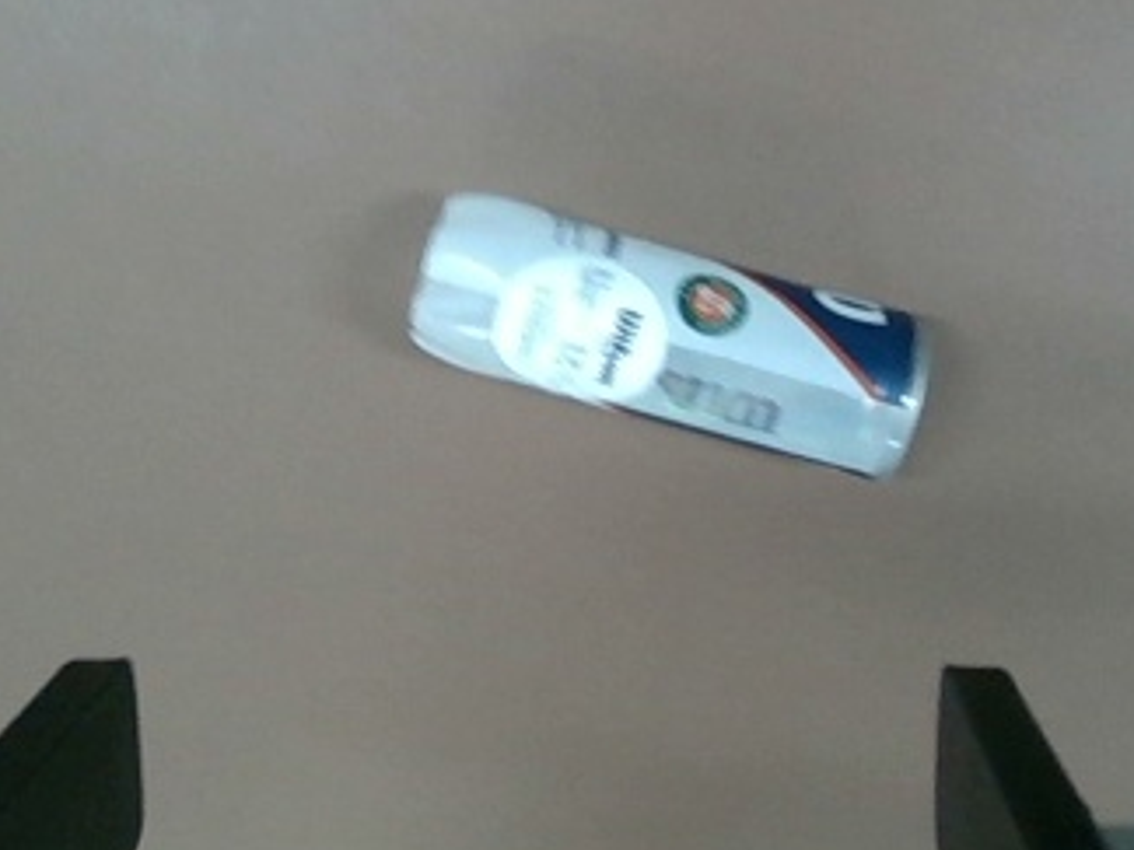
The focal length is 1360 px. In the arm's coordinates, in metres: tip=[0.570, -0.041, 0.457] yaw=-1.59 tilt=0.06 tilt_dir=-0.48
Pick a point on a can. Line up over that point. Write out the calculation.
Can: at (568, 306)
Going straight down, the gripper lands at: (574, 351)
Offset right in the picture: about -0.002 m
Offset up in the picture: about 0.019 m
Picture right, in the arm's axes = (cos(yaw), sin(yaw)) = (cos(-1.59), sin(-1.59)) = (-0.019, -1.000)
Picture up, in the arm's axes = (-sin(yaw), cos(yaw)) = (1.000, -0.019)
Move = offset right * picture right + offset up * picture up = -0.002 * (-0.019, -1.000) + 0.019 * (1.000, -0.019) = (0.019, 0.002) m
Target = tip + move = (0.570, -0.041) + (0.019, 0.002) = (0.589, -0.039) m
Distance to move = sqrt(0.019^2 + 0.002^2) = 0.019 m
Lined up before moving (within 0.02 m)? 0.019 < 0.02, so yes
